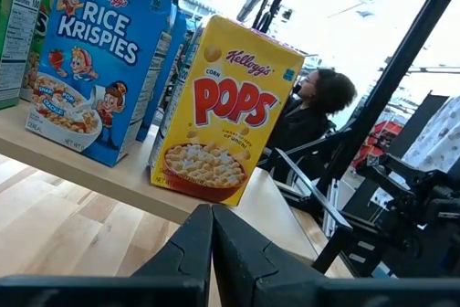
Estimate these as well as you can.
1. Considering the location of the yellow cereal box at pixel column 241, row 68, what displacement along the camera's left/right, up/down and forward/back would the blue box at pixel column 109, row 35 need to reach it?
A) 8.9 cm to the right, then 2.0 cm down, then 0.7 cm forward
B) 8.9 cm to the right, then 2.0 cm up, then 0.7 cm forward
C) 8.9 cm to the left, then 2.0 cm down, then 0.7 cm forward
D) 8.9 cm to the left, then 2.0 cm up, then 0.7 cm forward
A) 8.9 cm to the right, then 2.0 cm down, then 0.7 cm forward
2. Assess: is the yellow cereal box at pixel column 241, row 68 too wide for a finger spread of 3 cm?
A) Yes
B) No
A) Yes
